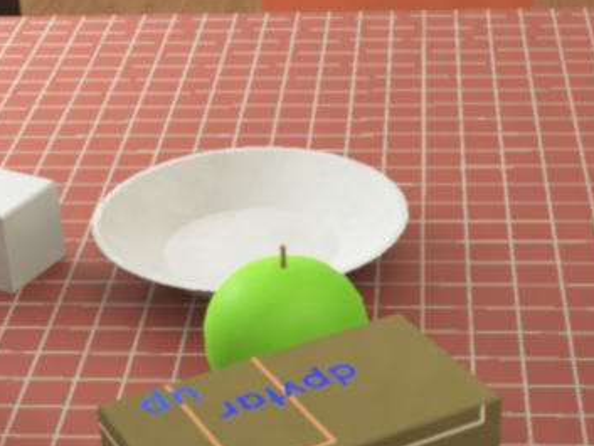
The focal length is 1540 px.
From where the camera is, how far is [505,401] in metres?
0.658

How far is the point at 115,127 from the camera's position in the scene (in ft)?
3.053

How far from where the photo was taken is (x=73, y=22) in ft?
3.600

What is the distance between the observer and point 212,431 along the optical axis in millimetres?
514

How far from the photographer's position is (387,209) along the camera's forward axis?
2.550 feet

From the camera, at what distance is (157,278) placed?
2.342 ft

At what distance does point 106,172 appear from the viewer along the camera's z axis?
874 millimetres

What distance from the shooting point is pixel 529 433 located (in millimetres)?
636
